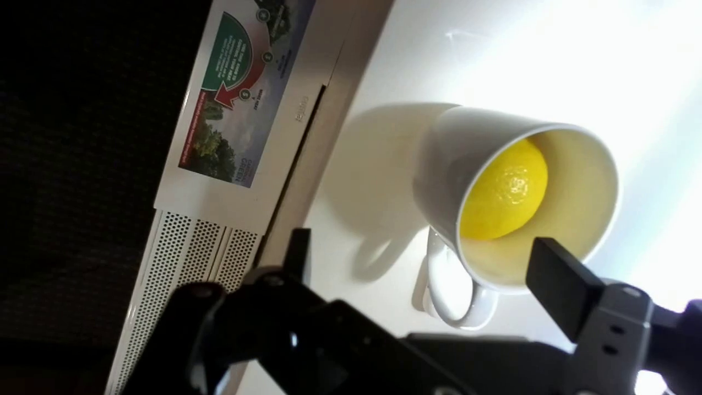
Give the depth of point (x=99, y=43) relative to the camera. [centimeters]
89.8 cm
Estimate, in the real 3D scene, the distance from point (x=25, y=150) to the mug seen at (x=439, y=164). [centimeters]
107.9 cm
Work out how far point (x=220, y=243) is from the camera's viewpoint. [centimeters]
46.8 cm
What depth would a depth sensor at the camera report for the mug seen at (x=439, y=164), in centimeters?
22.7 cm
